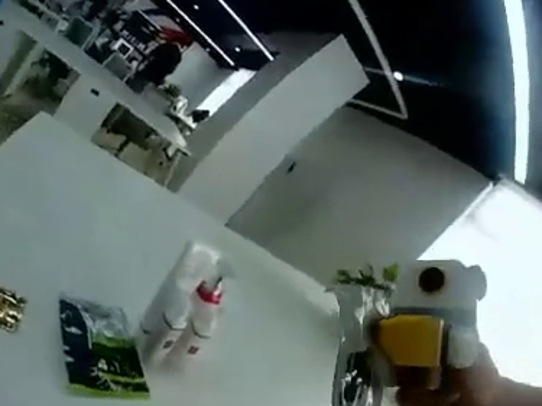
<question>Which of the spot at pixel <359, 158> and the green packet at <101, 350> is the camera farther from?</question>
<answer>The spot at pixel <359, 158>.</answer>
<question>Work out how far the spot at pixel <336, 161> is from the camera's viewpoint. A rough figure will do.</question>
<answer>3.5 m.</answer>
<question>What's farther from the viewpoint: the spot at pixel <200, 268> or the spot at pixel <343, 88>?</question>
<answer>The spot at pixel <343, 88>.</answer>
<question>What's the range from the camera to the spot at pixel <460, 185>? A rough figure will do.</question>
<answer>2.6 m.</answer>
<question>Which is closer to the camera if you compare the spot at pixel <148, 211> and the spot at pixel <122, 165>?</question>
<answer>The spot at pixel <148, 211>.</answer>
